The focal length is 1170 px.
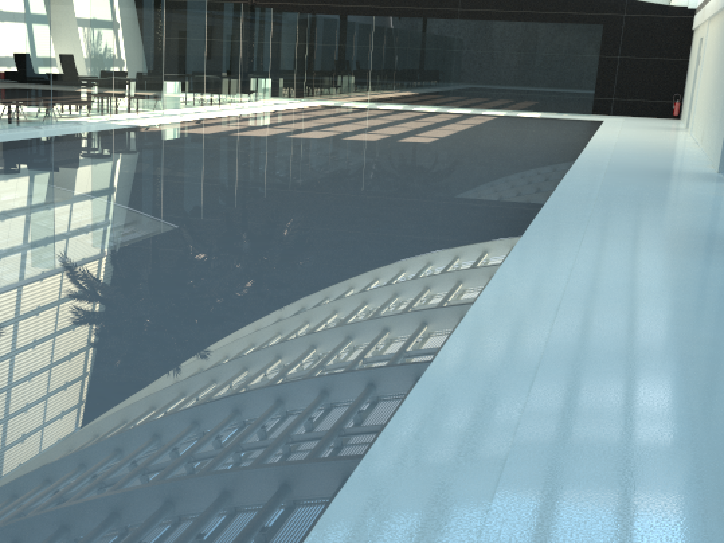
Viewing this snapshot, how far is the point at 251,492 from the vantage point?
13.8ft

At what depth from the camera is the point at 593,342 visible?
685 cm

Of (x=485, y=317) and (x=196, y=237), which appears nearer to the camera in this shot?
(x=485, y=317)

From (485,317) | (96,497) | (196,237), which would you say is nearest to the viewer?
(96,497)

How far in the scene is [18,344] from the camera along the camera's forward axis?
6.16m

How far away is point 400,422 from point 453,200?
8.90m

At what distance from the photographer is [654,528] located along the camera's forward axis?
4.02m

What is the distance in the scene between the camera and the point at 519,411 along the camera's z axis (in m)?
5.40

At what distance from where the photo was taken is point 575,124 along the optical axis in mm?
33668

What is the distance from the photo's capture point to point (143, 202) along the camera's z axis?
40.4 feet

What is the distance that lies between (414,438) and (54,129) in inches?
708

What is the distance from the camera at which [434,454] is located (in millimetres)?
4746

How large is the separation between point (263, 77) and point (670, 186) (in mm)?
20742

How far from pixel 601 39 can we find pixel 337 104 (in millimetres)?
8209

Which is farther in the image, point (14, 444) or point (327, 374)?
point (327, 374)

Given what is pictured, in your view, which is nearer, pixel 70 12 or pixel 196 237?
pixel 196 237

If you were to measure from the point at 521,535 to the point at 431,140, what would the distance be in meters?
20.6

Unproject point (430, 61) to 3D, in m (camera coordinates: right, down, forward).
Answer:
(2.10, -6.51, 39.16)

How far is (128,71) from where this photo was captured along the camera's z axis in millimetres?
25930

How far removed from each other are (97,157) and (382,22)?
77.4ft

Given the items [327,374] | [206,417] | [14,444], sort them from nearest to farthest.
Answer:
[14,444], [206,417], [327,374]

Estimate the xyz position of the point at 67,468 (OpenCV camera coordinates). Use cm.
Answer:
(-112, 73, 433)

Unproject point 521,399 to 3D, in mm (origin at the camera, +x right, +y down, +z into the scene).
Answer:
(757, 608, 5608)
